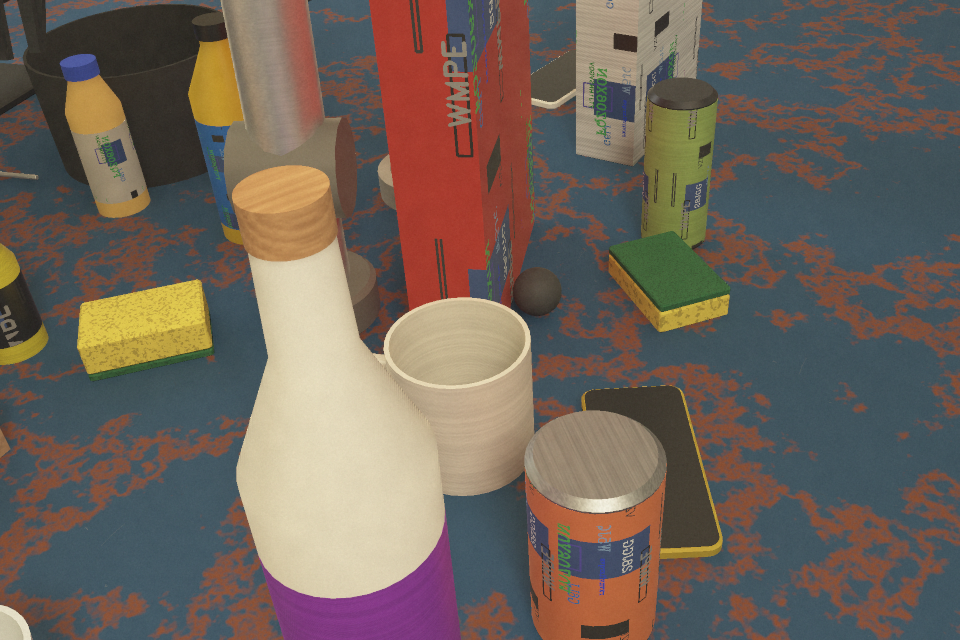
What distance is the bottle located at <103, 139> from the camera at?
Approximately 85.5 centimetres.

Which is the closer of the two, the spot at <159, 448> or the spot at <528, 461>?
The spot at <528, 461>.

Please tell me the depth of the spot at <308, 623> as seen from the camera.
Approximately 37.1 centimetres.

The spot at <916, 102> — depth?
Approximately 99.0 centimetres.

